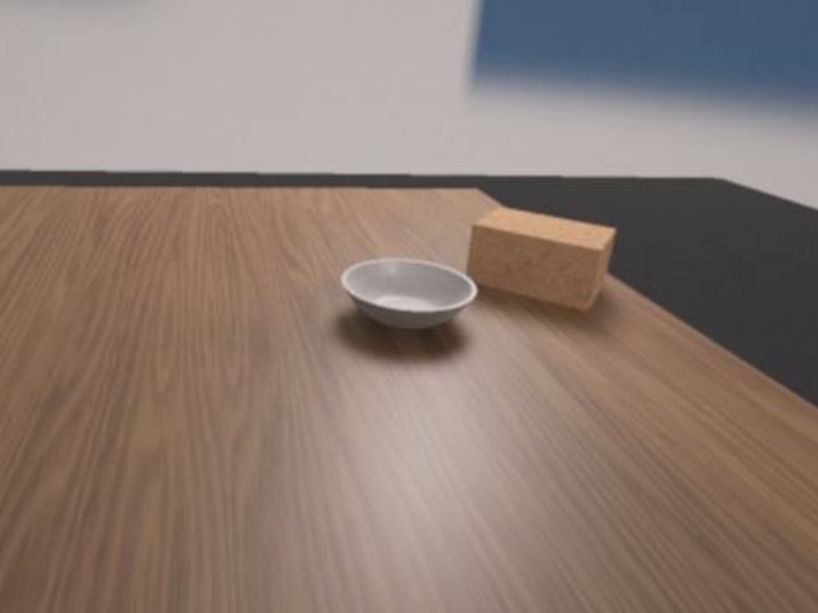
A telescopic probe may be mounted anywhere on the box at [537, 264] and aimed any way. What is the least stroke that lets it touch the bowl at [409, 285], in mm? 51
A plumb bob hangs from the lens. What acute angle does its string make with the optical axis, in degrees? 66
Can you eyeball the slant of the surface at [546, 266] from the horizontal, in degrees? 90
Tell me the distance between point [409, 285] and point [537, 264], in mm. 117
